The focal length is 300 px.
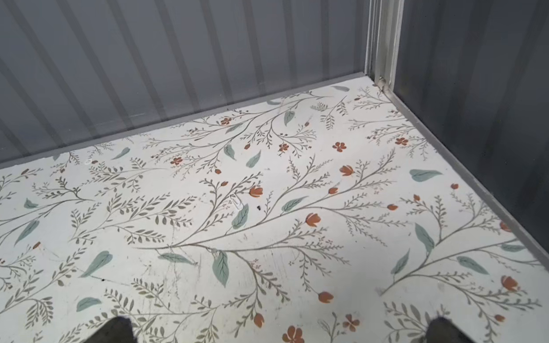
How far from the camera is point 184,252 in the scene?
0.963 feet

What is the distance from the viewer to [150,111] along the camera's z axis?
0.47 m

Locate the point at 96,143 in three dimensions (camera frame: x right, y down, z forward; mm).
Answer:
(-268, -40, 455)

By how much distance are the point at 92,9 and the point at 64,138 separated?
20.3 centimetres

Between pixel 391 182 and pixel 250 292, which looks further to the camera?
pixel 391 182

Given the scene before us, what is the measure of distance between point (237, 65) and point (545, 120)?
0.37 metres

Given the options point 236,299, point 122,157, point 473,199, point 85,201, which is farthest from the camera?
point 122,157

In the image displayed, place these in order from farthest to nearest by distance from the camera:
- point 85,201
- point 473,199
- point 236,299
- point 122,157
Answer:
point 122,157 → point 85,201 → point 473,199 → point 236,299

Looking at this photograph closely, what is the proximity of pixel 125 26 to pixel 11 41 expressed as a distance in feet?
0.45

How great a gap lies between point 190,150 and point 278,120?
0.12m

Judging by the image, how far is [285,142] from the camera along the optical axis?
15.00 inches

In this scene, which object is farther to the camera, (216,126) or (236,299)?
(216,126)

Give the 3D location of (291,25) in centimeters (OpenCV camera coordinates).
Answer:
(2.5, -19.8, 42.9)

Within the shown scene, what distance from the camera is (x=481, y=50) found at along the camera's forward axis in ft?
0.96

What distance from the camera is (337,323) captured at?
0.23m

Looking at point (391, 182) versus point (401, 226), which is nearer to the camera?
point (401, 226)

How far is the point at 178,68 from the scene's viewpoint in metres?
0.44

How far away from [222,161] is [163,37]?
7.24 inches

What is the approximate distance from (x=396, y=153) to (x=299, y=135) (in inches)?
4.66

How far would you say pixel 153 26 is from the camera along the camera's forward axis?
398mm

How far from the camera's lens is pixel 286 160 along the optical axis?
0.36 metres

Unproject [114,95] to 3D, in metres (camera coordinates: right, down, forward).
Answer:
(-0.238, -0.106, 0.446)

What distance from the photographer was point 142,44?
0.41 m
